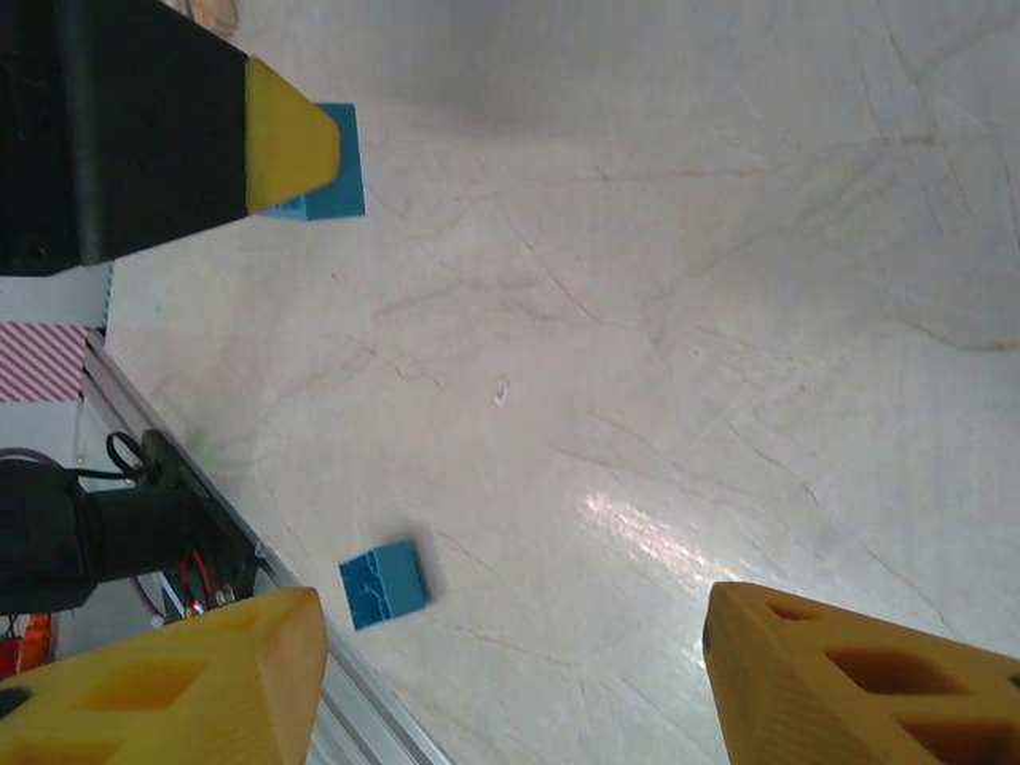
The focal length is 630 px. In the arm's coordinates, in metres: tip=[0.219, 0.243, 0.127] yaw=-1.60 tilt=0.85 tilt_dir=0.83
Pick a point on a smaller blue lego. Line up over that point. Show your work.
Smaller blue lego: at (384, 588)
Spot straight below the gripper: (778, 517)
Gap right in the picture ≈ -0.162 m
Gap up in the picture ≈ -0.044 m
Picture right, in the arm's axes = (cos(yaw), sin(yaw)) = (cos(-1.60), sin(-1.60)) = (-0.029, -1.000)
Picture up, in the arm's axes = (-sin(yaw), cos(yaw)) = (1.000, -0.029)
Move = gap right × picture right + gap up × picture up = -0.162 × (-0.029, -1.000) + (-0.044) × (1.000, -0.029) = (-0.039, 0.163) m
Target = tip + move = (0.219, 0.243) + (-0.039, 0.163) = (0.180, 0.406) m
Length of the move = √((-0.039)² + 0.163²) = 0.168 m
Already lined up (within 0.02 m)? 0.168 ≥ 0.02, so no
